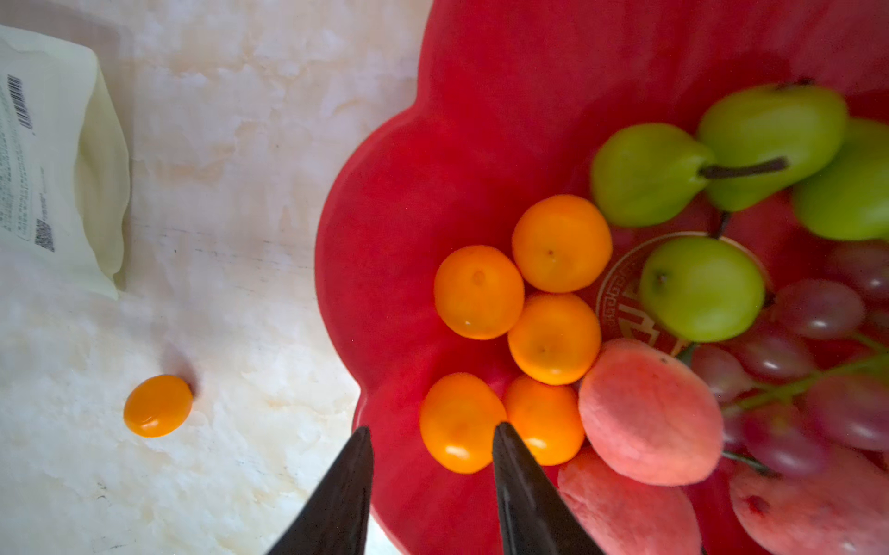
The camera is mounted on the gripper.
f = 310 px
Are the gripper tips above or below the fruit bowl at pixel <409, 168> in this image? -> below
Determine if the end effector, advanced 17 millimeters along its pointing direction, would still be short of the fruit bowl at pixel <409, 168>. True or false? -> true
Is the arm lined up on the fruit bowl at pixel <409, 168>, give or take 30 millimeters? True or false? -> false
